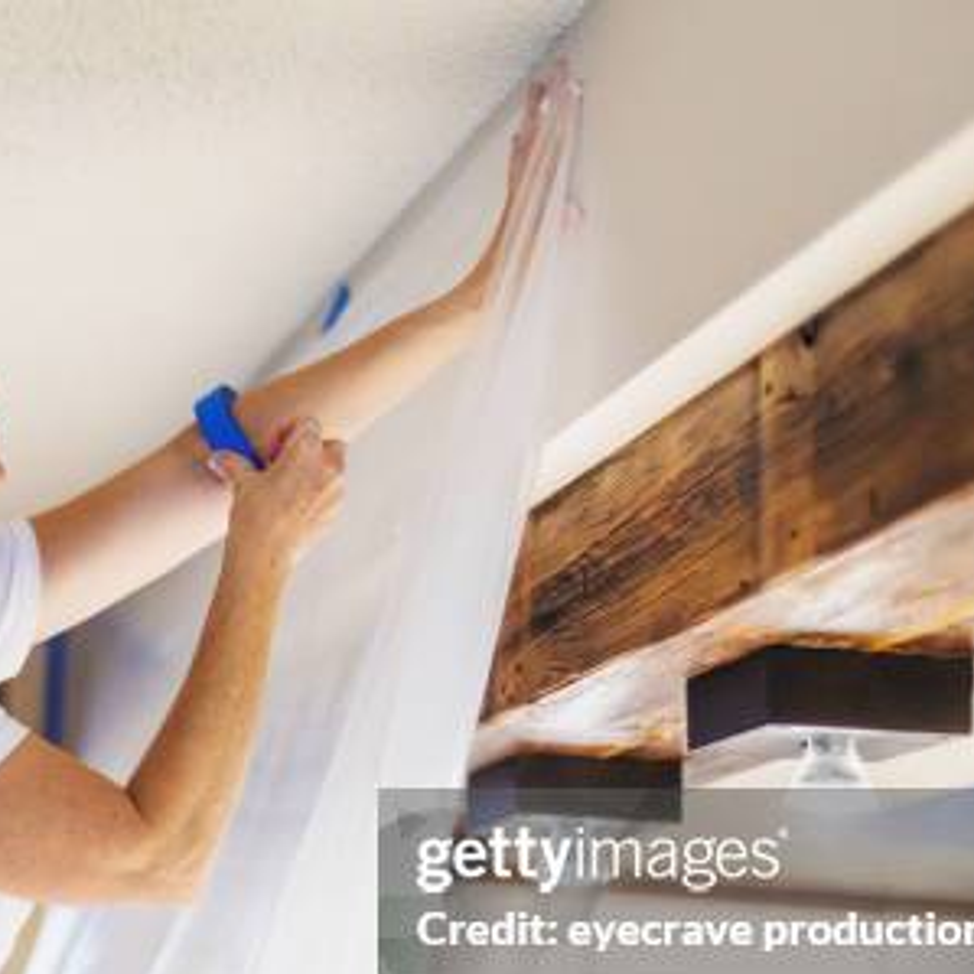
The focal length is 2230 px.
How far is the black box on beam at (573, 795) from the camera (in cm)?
224.7
